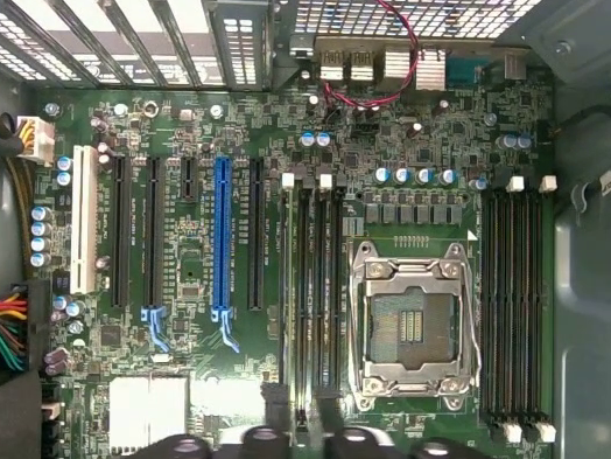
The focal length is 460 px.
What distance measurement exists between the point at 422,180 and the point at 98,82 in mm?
205

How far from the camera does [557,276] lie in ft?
0.969

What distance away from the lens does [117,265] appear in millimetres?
267

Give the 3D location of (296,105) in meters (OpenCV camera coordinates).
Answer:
(-0.006, -0.077, 0.285)

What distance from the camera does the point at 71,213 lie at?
10.62 inches

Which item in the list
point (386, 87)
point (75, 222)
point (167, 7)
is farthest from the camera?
point (386, 87)

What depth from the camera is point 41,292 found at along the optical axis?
0.839ft

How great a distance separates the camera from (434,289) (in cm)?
28.2

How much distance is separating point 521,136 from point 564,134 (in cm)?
2.4

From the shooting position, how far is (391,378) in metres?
0.281

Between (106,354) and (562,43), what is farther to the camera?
(106,354)

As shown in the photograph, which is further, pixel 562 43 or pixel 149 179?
pixel 149 179

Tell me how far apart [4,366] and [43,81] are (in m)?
0.164

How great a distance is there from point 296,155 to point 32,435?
0.215 m

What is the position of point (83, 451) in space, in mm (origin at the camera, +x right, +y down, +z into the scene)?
(-135, 135, 269)

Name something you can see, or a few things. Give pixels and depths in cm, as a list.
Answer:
- ram (288,293): 28.1 cm

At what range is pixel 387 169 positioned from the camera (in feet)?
0.918

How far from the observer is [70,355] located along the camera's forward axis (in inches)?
10.61
